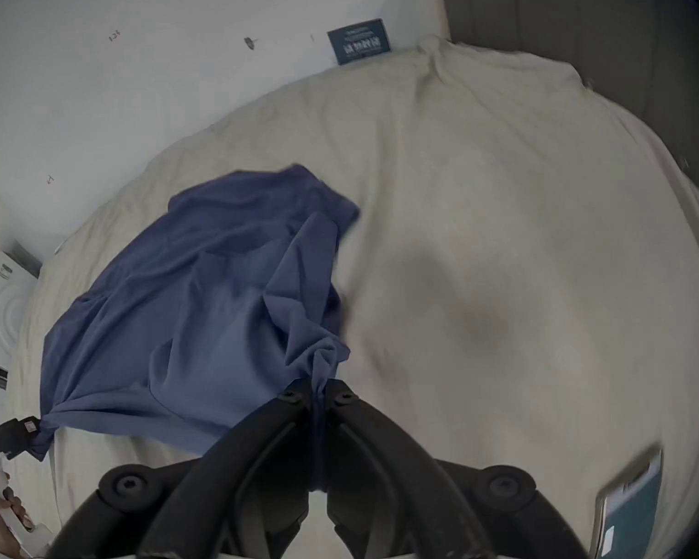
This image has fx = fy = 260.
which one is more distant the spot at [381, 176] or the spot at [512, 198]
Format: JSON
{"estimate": "spot at [381, 176]"}
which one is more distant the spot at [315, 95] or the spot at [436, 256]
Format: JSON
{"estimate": "spot at [315, 95]"}
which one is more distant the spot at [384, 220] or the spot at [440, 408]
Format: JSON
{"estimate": "spot at [384, 220]"}
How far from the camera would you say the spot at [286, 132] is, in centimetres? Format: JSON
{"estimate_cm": 39.0}
